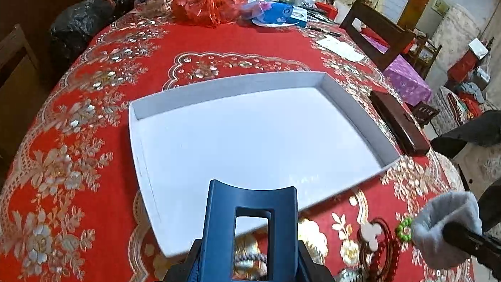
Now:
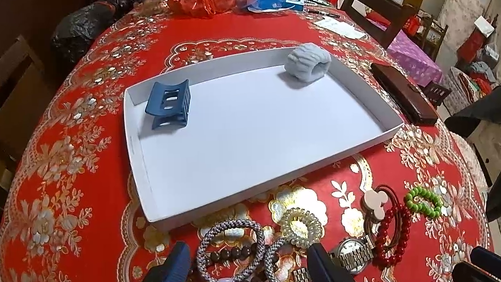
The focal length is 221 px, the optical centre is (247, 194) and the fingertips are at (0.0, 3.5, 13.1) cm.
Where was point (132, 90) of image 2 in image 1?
[137, 104]
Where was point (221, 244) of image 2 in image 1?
[232, 274]
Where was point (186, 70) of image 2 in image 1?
[193, 88]
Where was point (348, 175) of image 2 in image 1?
[347, 208]
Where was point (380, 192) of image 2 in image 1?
[374, 224]
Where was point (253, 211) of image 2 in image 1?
[261, 243]
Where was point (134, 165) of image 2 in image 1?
[141, 185]
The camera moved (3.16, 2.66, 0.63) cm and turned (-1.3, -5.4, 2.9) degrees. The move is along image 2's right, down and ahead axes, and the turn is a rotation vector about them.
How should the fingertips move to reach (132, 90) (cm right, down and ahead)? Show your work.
In image 1: (137, 104)
Lens distortion: too large to triangulate
Estimated depth ≈ 25.1 cm
Right of the camera ≈ -16.0 cm
Down from the camera ≈ -14.4 cm
Offset = (right, down, depth) − fingertips = (-16.0, -14.4, 25.1) − (0.0, 3.5, 13.1) = (-16.0, -17.9, 12.0) cm
Would closing now pinch that exact spot? no
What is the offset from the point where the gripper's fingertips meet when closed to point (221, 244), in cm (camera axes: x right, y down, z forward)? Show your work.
In image 1: (232, 274)
Lens distortion: small
With the camera's turn undone = (232, 274) rotated by (1.3, 5.4, -2.9) degrees = (257, 268)
Shift in x = 257 − 221 = 36 px
Pixels from centre = 257 − 247 = 10 px
Depth = (focal length × move right − pixels from centre × move ahead) ÷ shift = (221 × 3.16 − 10 × 0.63) ÷ 36 = (698.36 − 6.3) ÷ 36 = 692.06 ÷ 36 = 19.2 cm
Right of the camera = (x − centre x) × depth ÷ focal length = (221 − 247) × 19.2 ÷ 221 = -2.3 cm
Down from the camera = (y − centre y) × depth ÷ focal length = (244 − 194) × 19.2 ÷ 221 = 4.3 cm
Offset = (right, down, depth) − fingertips = (-2.3, 4.3, 19.2) − (0.0, 3.5, 13.1) = (-2.3, 0.8, 6.1) cm
Would closing now pinch that exact spot? no
